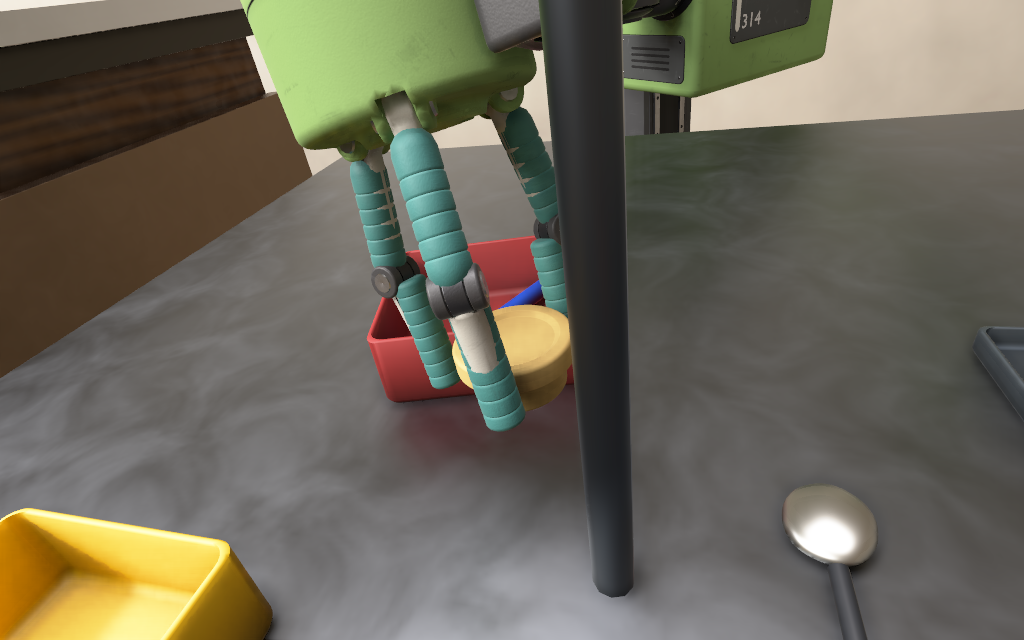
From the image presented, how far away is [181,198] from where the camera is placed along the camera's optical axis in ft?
3.297

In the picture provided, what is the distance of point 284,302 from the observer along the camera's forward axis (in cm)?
43.7

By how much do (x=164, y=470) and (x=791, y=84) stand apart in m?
2.196

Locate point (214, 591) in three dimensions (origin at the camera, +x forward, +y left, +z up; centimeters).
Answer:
(18.1, 9.9, -9.0)

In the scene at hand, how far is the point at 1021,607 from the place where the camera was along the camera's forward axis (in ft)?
0.595

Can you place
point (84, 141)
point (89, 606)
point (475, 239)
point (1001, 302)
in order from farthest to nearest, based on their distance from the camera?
point (84, 141), point (475, 239), point (1001, 302), point (89, 606)

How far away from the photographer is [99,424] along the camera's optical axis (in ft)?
1.096

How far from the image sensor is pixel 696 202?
0.492m

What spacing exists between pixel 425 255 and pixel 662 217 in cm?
36.3

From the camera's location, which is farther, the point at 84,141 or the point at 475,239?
the point at 84,141

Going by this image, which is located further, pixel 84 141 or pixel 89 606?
pixel 84 141

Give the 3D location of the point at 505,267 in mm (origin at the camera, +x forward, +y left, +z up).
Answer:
(383, 5, 37)

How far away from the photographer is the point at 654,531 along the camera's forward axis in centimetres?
22.3

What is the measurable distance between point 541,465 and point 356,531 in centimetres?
8.9

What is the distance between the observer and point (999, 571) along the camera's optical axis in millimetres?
192

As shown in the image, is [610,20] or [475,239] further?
[475,239]

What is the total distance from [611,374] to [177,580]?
0.196m

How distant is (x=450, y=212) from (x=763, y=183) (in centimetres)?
44.5

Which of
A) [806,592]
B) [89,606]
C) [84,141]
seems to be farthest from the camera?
[84,141]

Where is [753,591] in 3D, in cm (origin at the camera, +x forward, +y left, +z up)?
(19.7, -8.7, -9.8)

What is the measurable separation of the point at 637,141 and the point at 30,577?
0.654m

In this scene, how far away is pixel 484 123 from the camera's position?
2.258 meters

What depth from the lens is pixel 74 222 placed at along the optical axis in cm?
82.6
